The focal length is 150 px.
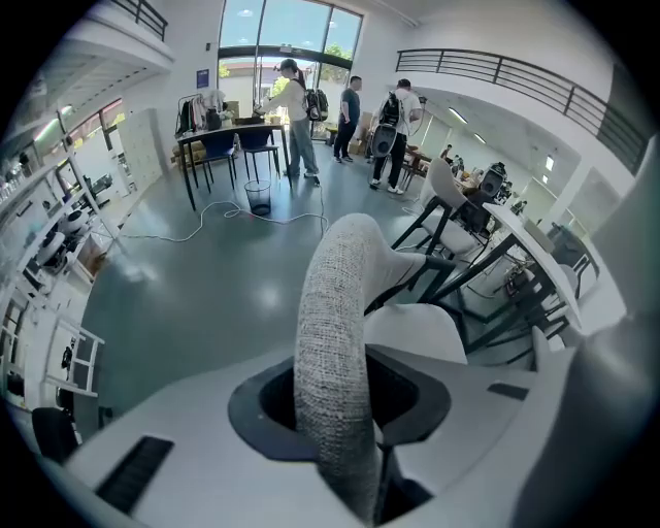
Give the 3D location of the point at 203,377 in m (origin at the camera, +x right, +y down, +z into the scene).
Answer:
(-0.642, 0.547, 0.540)

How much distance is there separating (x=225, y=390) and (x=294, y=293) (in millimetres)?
636

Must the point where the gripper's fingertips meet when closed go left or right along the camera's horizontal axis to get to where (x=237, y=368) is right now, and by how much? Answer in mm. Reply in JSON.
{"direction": "left", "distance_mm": 474}

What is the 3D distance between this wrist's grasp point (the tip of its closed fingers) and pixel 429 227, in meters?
0.98

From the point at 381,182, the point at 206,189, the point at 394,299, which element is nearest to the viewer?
the point at 394,299

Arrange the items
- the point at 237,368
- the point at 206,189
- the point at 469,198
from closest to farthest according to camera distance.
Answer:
1. the point at 237,368
2. the point at 469,198
3. the point at 206,189

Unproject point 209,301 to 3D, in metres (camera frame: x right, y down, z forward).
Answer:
(-0.741, 0.204, 0.783)

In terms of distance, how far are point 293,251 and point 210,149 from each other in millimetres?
1769

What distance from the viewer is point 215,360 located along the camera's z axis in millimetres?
607

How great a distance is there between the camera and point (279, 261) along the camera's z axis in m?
1.04

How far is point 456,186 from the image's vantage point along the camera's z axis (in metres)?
0.89

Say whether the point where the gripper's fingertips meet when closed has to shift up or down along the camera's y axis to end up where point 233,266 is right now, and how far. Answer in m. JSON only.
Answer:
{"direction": "up", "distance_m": 0.062}

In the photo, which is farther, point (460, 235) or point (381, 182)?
point (381, 182)

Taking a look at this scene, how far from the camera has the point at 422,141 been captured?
13.732 ft

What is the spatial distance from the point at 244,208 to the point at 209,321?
43.85 inches

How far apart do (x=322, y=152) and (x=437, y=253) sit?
11.321ft

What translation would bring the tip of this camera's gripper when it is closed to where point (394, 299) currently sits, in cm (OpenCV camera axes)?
(40.2, 16.1, 88.7)

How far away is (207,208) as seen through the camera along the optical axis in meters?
1.30

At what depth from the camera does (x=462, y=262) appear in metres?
1.40

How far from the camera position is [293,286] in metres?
0.94

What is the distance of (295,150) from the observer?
5.887 ft

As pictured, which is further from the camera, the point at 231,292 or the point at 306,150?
the point at 306,150

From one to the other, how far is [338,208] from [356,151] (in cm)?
342.6

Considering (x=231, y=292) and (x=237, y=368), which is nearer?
(x=237, y=368)

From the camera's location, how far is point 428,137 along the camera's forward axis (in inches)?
156.42

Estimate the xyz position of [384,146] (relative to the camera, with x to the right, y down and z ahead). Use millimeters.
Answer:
(679, -1621, 1726)

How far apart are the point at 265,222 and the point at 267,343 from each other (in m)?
1.01
